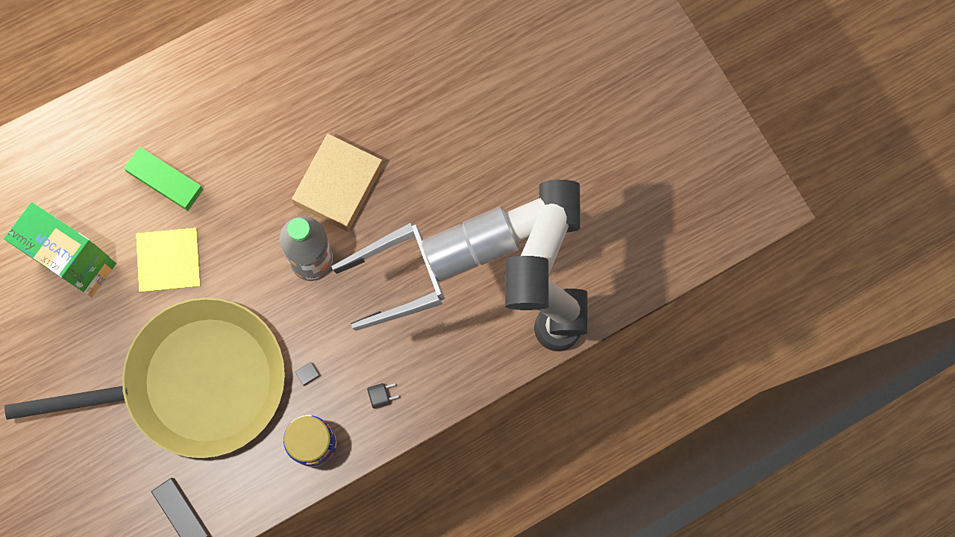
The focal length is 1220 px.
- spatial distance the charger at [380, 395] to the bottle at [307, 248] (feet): 1
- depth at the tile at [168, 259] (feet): 6
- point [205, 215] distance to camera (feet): 6
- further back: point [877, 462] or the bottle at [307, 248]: point [877, 462]
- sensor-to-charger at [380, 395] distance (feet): 6
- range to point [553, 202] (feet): 5
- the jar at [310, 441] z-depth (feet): 6
